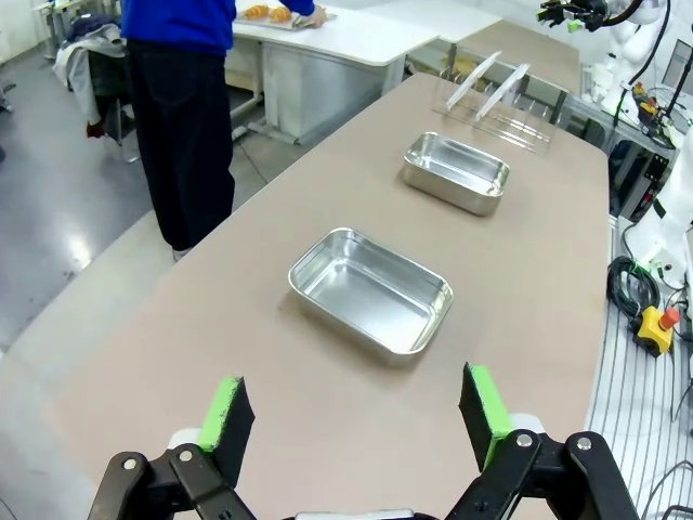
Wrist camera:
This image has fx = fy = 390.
more remote of the bread @ [280, 14] and the point at [251, 117]: The point at [251, 117].
the point at [191, 298] camera distance: 49.7 cm.
the point at [298, 397] z distance from camera: 42.7 cm.
range to the point at [49, 311]: 143.9 cm.
